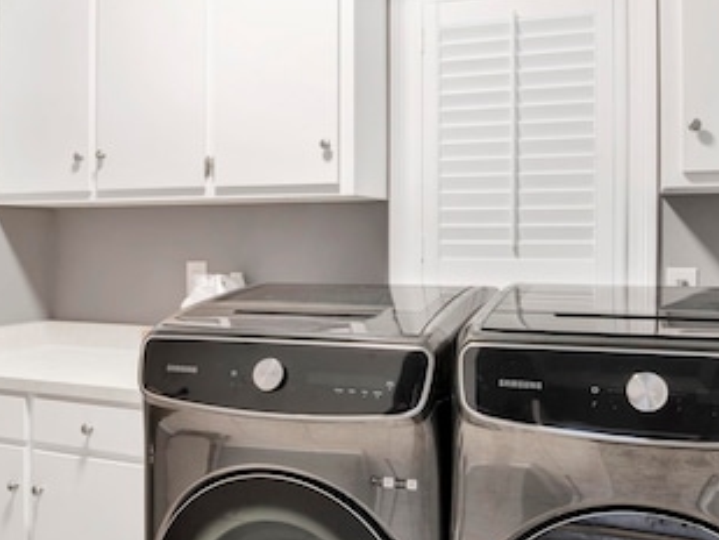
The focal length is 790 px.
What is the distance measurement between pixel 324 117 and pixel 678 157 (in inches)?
36.5

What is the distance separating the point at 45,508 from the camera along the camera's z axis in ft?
7.37

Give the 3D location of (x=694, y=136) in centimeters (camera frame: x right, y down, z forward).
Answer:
(79, -32, 194)

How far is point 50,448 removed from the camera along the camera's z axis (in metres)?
2.24

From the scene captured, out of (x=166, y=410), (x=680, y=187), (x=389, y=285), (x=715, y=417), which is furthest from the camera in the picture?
(x=389, y=285)

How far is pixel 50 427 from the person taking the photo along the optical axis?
2.23m

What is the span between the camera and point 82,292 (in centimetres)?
296

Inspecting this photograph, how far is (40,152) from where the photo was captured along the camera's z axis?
8.59 feet

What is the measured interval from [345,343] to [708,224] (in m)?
1.25

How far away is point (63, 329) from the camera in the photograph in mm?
2924

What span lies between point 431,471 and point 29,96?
77.2 inches

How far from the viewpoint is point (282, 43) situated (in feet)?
7.50

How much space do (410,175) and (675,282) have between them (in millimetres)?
808

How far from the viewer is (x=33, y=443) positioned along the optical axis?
7.43 ft

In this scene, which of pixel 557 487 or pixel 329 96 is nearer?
pixel 557 487

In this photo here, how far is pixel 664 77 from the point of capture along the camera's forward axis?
196cm

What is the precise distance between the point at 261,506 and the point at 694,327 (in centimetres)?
87

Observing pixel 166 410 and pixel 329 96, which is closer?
pixel 166 410

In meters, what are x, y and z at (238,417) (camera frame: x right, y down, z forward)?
(-0.24, 0.29, 1.56)

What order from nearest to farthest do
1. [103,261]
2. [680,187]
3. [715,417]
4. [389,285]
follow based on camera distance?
1. [715,417]
2. [680,187]
3. [389,285]
4. [103,261]

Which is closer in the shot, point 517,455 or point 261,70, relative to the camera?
point 517,455

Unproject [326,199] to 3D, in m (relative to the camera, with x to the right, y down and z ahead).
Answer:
(-0.10, -0.21, 2.34)

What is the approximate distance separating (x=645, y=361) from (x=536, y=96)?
119 cm
